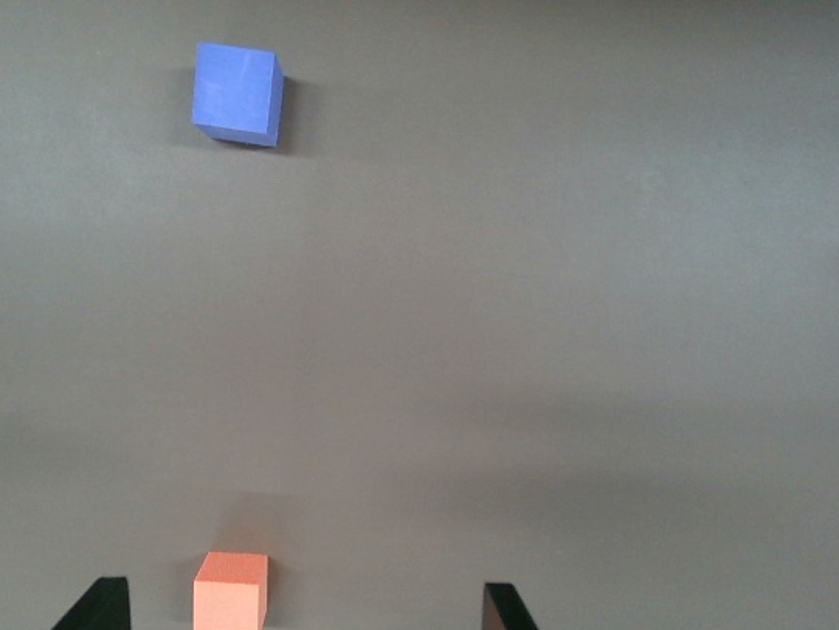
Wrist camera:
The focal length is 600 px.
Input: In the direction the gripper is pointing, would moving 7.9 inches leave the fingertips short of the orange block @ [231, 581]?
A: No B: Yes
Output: B
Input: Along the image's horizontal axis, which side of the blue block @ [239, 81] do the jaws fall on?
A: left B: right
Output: B
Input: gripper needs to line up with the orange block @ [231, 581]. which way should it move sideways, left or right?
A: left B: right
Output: A
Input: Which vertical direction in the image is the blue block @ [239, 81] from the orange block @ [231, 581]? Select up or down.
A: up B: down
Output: A
